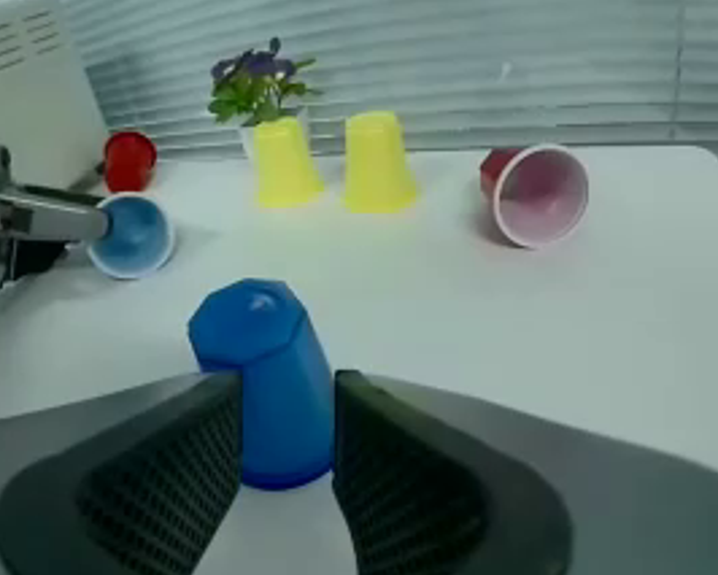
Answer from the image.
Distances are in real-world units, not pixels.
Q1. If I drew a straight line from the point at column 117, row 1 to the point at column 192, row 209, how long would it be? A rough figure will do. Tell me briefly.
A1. About 35 cm, straight-line.

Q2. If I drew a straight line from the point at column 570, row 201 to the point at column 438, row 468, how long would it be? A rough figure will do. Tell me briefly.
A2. About 27 cm, straight-line.

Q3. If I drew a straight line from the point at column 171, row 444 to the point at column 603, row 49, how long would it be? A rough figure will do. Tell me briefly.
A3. About 49 cm, straight-line.

